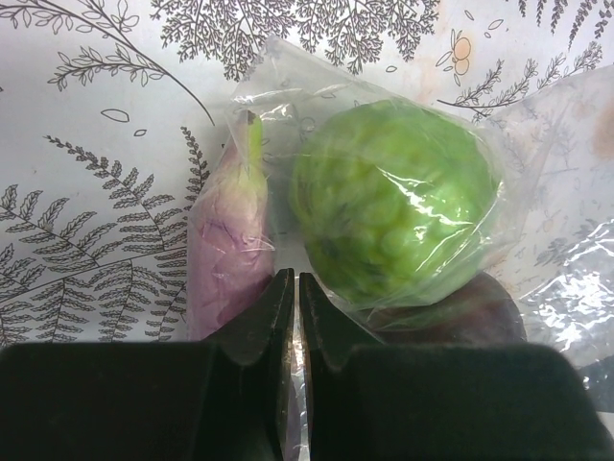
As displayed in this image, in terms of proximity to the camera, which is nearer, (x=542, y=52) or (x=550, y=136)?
(x=542, y=52)

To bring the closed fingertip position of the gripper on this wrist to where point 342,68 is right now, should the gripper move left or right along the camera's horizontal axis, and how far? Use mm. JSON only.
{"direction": "right", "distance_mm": 19}

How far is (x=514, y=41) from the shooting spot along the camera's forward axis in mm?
187

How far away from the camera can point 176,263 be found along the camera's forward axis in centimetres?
15.7

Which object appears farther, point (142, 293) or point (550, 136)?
point (550, 136)

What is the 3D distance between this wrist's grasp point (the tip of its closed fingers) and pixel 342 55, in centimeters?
9.3

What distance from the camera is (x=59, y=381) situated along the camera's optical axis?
0.031m

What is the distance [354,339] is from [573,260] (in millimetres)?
289

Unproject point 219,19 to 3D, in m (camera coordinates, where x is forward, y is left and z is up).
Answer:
(0.130, 0.028, 0.075)

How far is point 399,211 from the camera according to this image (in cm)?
11.2

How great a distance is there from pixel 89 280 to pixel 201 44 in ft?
0.320

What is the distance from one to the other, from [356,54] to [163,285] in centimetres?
12.6

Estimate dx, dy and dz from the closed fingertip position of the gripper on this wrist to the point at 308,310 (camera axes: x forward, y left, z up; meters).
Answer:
(-0.043, -0.004, -0.004)

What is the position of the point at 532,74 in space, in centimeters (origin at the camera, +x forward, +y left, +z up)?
(20.1, -12.6, 8.6)

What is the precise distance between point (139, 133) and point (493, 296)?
0.512 ft

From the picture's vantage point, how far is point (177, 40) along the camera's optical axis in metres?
0.127

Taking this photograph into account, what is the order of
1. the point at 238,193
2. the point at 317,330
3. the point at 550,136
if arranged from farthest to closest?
the point at 550,136 > the point at 238,193 > the point at 317,330

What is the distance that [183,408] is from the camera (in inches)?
1.30

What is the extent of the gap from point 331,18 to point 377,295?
107 millimetres

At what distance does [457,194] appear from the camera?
0.115m

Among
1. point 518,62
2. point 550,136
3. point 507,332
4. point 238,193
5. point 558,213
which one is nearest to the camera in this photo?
point 238,193

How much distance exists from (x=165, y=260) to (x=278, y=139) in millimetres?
68

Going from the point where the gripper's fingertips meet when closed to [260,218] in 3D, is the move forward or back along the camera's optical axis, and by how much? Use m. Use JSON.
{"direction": "back", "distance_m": 0.024}

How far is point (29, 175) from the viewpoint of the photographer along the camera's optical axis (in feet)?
0.406

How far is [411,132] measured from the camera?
0.119 meters

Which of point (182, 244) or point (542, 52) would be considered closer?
point (182, 244)

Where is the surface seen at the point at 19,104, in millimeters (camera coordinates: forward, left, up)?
(116, 87, 40)
